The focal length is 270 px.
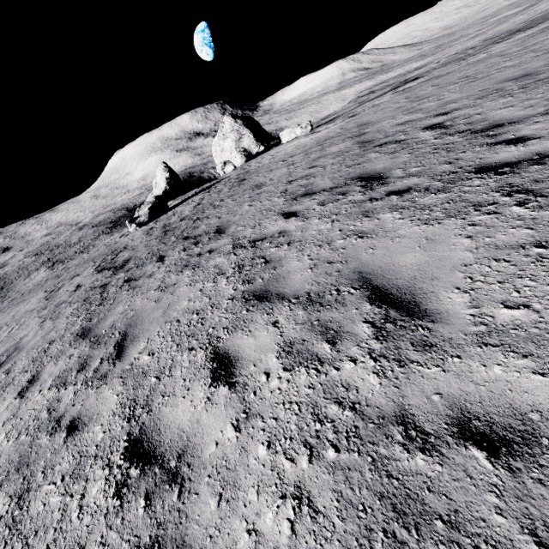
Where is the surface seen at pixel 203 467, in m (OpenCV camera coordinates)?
(-0.57, 1.54, 2.20)

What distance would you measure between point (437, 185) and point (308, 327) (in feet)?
11.0

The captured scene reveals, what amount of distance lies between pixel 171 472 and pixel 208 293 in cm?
274

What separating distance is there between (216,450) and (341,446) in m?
1.05

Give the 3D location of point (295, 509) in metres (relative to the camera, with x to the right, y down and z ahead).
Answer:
(0.13, 1.48, 1.72)

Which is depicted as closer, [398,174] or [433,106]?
[398,174]

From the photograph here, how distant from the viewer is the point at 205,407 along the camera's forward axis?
8.78 feet

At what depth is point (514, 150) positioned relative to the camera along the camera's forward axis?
4328 mm

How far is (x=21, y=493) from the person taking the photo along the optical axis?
2.79m

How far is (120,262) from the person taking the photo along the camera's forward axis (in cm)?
1025

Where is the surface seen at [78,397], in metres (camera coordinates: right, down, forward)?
(-2.69, 1.69, 3.76)

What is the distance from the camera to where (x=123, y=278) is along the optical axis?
7.90 m

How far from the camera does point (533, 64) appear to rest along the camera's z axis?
8.00 metres

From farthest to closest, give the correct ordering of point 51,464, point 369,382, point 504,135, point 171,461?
point 504,135, point 51,464, point 171,461, point 369,382

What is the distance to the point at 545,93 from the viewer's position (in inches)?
225

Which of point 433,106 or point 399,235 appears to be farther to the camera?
point 433,106

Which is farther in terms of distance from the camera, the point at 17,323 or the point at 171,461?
the point at 17,323

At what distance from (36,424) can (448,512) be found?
4.74 metres

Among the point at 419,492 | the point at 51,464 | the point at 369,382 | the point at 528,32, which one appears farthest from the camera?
the point at 528,32

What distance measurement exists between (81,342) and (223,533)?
4830 millimetres

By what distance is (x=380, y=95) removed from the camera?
2197 centimetres

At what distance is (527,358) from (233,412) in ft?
7.49

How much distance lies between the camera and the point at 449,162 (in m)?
4.97
